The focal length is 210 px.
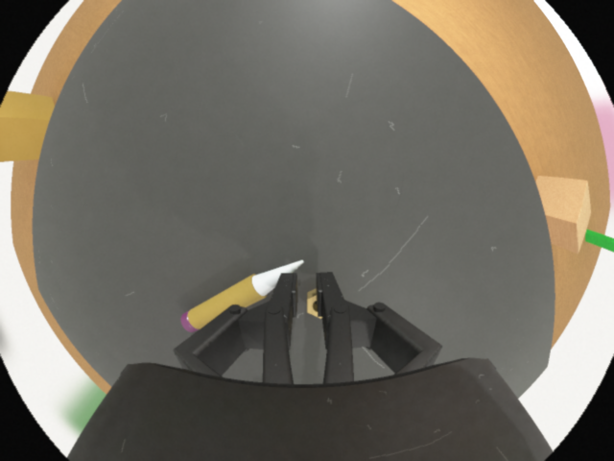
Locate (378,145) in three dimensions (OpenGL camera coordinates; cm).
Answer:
(4.0, 4.7, -10.3)

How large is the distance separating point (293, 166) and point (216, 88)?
2.77 inches

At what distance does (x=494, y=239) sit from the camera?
114 mm

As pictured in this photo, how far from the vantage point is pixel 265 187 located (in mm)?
109

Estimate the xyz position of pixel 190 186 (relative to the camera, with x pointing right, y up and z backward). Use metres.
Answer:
(-0.070, 0.026, -0.108)

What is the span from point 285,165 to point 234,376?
177mm

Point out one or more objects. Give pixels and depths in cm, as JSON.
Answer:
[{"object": "marker", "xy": [235, 296], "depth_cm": 10.8}]

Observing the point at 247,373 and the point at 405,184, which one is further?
the point at 247,373

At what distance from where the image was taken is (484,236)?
0.372ft

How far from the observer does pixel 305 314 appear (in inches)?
4.96

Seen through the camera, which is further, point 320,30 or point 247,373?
point 247,373

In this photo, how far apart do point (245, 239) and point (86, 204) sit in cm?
17.1

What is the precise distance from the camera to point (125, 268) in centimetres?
12.2

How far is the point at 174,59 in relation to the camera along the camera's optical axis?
87 millimetres

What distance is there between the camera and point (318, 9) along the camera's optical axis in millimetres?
80

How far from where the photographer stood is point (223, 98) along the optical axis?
0.097 meters

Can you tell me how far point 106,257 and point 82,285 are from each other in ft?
0.304
